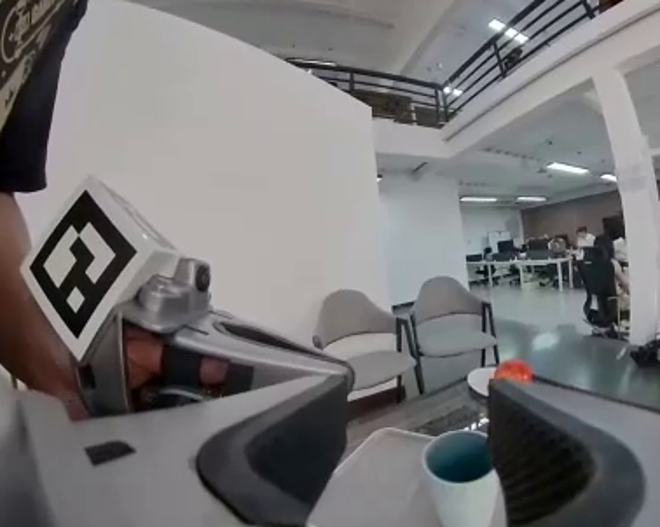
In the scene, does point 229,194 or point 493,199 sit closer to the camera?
point 229,194

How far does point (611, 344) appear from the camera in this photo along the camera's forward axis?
134.1 cm

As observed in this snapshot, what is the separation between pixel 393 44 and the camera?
15.759 feet

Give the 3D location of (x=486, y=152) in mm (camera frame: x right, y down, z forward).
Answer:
(2426, -1833, 3533)

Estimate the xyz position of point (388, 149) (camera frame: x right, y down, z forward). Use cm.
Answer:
(71.2, -151.6, 325.8)

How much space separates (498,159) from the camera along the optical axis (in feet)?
11.735

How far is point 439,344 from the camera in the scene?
1.369m

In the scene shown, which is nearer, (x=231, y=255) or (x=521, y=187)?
(x=231, y=255)

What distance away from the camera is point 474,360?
6.652 feet

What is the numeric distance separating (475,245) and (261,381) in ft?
18.472

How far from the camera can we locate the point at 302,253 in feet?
5.163

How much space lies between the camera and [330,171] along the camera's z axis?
1614 mm

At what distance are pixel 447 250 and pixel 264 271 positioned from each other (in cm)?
407.0

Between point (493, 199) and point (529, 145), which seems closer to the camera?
point (529, 145)

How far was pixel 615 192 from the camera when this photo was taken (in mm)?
3211

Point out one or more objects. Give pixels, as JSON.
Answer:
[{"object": "cup", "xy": [458, 482]}]

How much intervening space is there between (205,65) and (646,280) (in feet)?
11.110

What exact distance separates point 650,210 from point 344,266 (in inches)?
87.93
